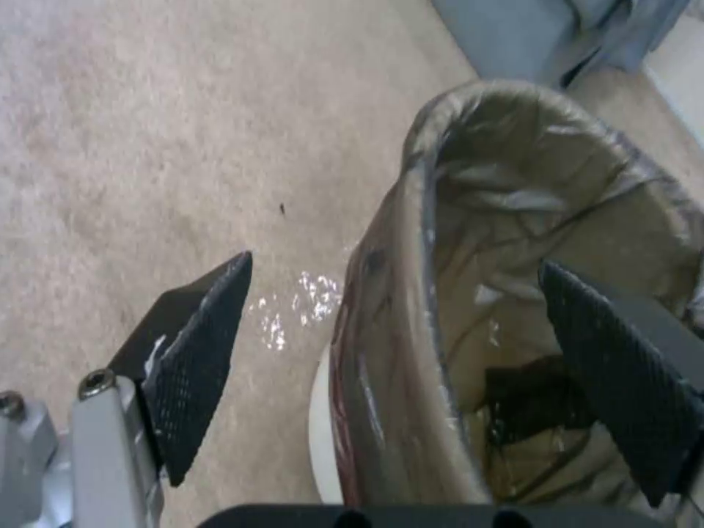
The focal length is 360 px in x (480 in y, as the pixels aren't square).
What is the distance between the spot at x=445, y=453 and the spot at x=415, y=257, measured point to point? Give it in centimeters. 6.0 centimeters
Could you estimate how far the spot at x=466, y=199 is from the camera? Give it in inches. 11.2 inches
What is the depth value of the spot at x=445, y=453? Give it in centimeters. 13.0 centimeters
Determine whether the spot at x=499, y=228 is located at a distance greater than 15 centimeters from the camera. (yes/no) yes
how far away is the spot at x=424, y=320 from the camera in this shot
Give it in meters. 0.147 meters
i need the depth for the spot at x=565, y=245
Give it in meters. 0.283 meters
